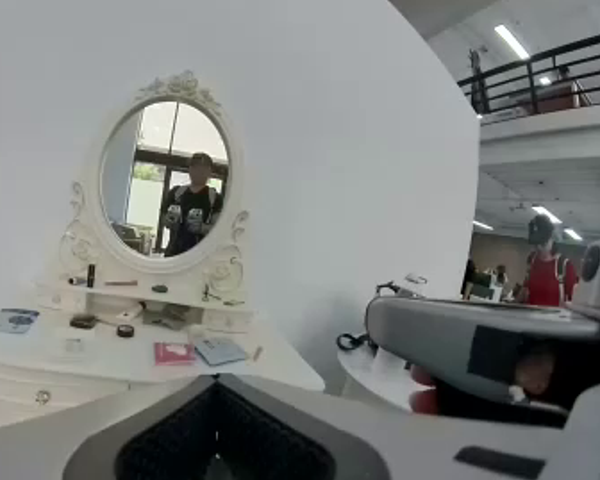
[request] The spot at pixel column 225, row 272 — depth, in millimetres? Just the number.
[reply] 949
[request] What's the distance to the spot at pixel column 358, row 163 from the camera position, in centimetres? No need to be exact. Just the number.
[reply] 121
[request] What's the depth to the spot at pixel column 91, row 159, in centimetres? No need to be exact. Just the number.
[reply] 70
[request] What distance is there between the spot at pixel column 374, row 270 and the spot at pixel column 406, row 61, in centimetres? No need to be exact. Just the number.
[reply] 111
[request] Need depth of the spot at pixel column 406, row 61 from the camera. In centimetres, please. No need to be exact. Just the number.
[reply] 134
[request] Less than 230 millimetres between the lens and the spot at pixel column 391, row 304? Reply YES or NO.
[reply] YES.
